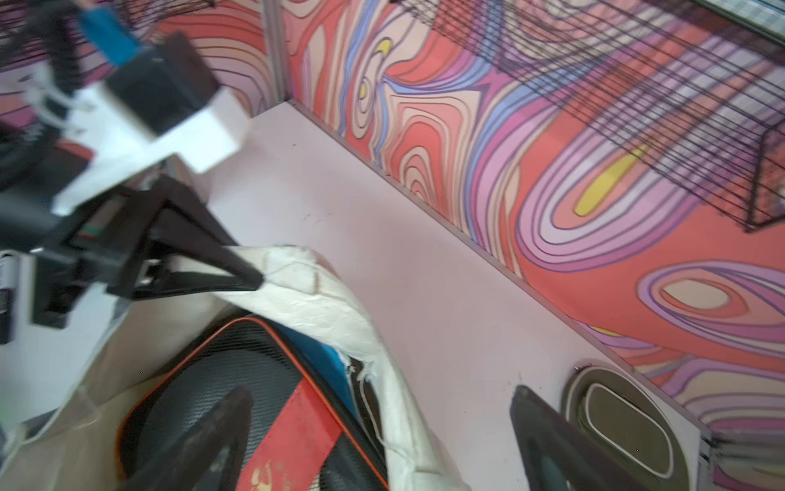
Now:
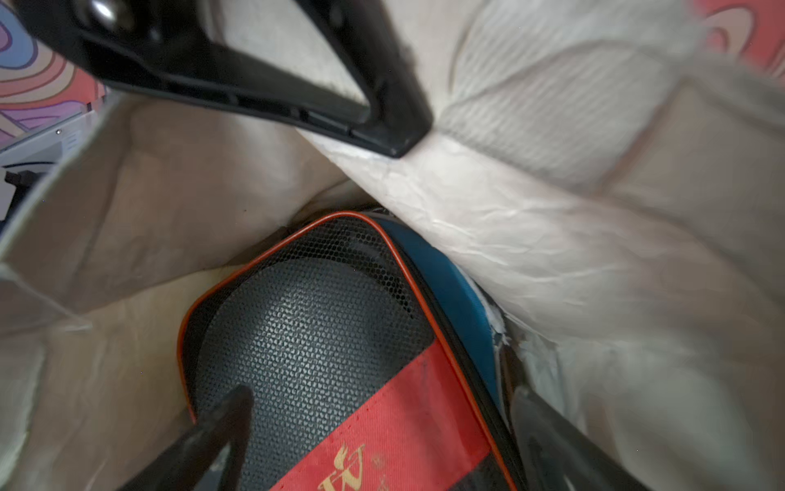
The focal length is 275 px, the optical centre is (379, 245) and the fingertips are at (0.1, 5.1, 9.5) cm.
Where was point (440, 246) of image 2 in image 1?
[286, 325]
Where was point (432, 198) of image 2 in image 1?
[274, 304]
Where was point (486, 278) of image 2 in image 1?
[312, 335]
